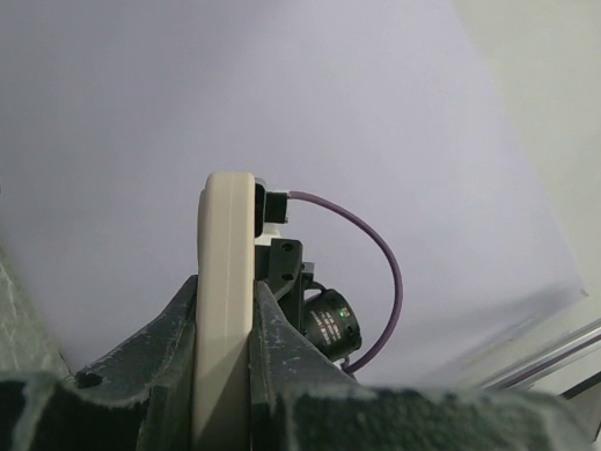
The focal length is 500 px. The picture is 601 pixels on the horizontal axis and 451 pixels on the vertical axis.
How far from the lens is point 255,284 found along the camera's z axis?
130 millimetres

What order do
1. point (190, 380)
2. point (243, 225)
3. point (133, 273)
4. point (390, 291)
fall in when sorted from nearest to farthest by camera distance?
point (190, 380), point (243, 225), point (133, 273), point (390, 291)

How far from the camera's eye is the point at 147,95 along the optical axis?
0.835 m

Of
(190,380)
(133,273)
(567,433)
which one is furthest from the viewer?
(133,273)

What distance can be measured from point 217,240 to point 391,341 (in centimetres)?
83.4

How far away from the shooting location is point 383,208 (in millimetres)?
898

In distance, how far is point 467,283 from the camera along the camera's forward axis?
92.7 cm

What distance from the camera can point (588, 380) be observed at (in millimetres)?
706

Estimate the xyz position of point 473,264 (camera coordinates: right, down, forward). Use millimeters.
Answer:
(306, 71, 929)

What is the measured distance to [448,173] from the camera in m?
0.917

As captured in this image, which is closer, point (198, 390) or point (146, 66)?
point (198, 390)

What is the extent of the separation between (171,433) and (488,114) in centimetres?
95.2

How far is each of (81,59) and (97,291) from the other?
0.398 metres

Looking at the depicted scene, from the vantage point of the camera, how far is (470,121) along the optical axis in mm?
922

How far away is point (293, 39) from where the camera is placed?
869 millimetres

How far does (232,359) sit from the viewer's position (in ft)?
0.333

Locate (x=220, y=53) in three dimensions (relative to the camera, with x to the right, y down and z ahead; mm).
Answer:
(-139, -294, 851)

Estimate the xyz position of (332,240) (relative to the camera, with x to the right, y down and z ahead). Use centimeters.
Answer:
(5.4, 2.7, 88.7)

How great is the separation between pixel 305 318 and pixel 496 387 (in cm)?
56.8

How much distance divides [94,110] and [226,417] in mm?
837

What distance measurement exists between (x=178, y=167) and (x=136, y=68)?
0.603 ft

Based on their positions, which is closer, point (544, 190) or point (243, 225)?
point (243, 225)

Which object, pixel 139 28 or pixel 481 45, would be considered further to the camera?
pixel 481 45
